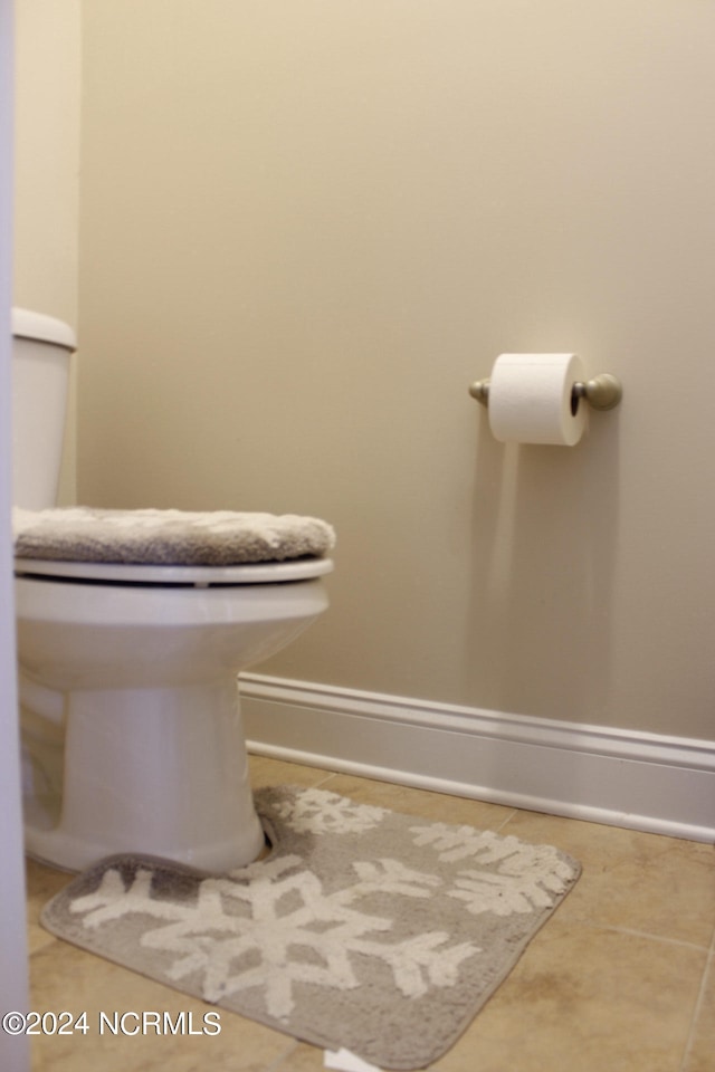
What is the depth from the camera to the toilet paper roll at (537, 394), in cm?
122.8
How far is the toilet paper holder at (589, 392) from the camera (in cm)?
126.7
